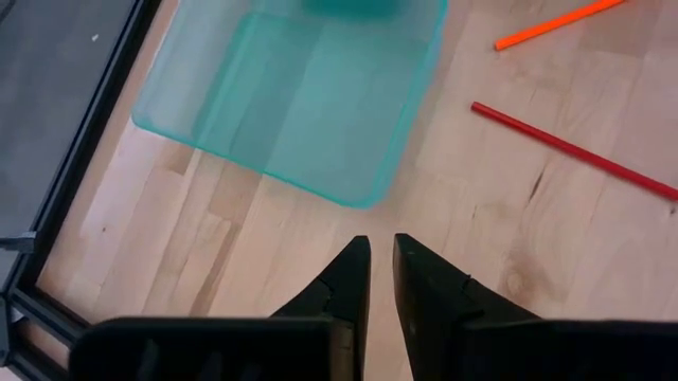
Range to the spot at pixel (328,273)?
0.078 meters.
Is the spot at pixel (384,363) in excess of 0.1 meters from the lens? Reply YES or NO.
YES.
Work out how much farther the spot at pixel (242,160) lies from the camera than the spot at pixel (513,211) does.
0.084 meters.
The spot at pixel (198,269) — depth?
0.354 meters.
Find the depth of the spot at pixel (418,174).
0.304 meters.
